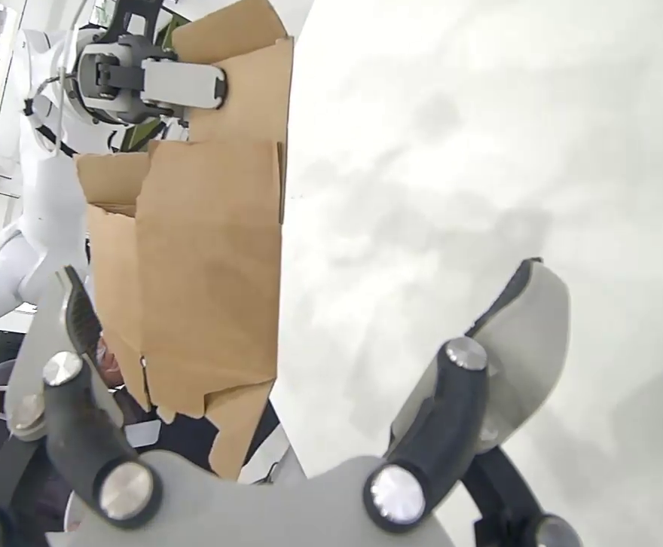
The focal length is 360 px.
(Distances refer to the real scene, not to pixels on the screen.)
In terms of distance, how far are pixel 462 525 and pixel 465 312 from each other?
157 mm

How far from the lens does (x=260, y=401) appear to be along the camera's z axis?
0.185 metres

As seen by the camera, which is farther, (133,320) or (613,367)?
(613,367)

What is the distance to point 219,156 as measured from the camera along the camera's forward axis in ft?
0.530

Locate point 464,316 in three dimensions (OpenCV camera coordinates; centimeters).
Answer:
(10.4, 3.4, 30.8)

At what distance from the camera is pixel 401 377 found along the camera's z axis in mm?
346

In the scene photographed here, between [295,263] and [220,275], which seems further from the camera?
[295,263]

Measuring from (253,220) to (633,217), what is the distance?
0.758 feet

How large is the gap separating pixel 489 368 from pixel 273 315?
0.362 feet

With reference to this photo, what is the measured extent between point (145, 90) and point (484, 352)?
7.88 inches

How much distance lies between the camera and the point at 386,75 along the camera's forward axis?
0.416 meters

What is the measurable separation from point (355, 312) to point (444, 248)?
121 millimetres

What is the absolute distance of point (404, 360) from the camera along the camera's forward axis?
0.346 m

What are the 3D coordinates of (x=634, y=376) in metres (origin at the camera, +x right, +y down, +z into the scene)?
(0.172, 0.058, 0.222)

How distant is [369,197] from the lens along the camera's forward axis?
409 millimetres

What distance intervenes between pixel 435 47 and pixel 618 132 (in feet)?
0.675

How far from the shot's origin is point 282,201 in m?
0.160

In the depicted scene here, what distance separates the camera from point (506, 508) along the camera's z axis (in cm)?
7.8

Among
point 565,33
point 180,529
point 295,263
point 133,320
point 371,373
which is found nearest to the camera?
point 180,529

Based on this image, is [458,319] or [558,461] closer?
[558,461]

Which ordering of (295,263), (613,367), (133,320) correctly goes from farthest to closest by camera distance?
(295,263)
(613,367)
(133,320)

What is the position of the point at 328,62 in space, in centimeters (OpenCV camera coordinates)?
(-0.5, -31.6, 51.2)

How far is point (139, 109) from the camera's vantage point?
0.189 metres
